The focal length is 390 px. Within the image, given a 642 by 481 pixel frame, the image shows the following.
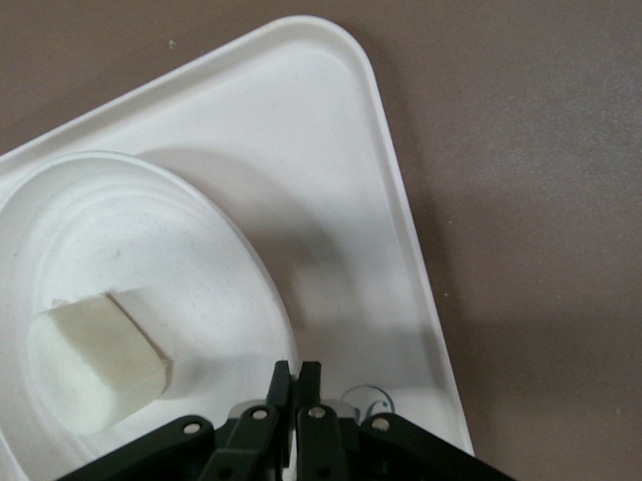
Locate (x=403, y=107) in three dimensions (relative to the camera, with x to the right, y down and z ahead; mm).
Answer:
(33, -55, 159)

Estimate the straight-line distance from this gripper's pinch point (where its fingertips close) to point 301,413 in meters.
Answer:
0.05

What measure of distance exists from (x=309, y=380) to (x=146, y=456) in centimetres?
6.0

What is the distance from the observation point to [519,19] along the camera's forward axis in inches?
5.62

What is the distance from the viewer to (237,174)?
0.597 feet

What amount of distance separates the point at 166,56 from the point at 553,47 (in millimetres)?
171

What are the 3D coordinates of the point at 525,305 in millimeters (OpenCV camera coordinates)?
(80, 25, 153)

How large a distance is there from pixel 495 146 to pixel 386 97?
0.05 m

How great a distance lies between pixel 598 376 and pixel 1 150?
330 millimetres

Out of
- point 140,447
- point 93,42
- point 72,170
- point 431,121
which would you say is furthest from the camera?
point 93,42

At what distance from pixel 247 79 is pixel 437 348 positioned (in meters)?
0.14

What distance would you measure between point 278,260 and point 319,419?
0.08 m

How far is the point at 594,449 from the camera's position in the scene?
0.497ft

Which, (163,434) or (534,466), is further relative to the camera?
(534,466)

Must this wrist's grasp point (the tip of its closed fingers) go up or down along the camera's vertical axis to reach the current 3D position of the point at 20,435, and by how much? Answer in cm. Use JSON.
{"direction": "down", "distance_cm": 4.7}

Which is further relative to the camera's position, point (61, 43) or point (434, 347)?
point (61, 43)

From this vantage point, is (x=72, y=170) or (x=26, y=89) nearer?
(x=72, y=170)

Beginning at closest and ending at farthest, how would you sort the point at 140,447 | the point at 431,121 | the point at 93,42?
the point at 140,447 < the point at 431,121 < the point at 93,42

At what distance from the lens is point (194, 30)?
18.4 cm

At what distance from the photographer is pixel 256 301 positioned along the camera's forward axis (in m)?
0.18

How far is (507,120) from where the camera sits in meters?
0.15

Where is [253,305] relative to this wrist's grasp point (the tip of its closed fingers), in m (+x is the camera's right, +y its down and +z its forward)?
(-0.021, -0.031, 0.015)

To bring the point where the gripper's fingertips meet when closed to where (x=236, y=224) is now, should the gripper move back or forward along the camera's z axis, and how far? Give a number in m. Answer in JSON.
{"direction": "forward", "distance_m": 0.022}

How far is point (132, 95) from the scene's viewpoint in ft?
0.60

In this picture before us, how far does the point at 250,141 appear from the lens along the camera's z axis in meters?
0.18

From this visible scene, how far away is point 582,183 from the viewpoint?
14.3 cm

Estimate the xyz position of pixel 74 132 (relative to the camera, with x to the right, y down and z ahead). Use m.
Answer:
(-0.128, -0.057, 0.198)
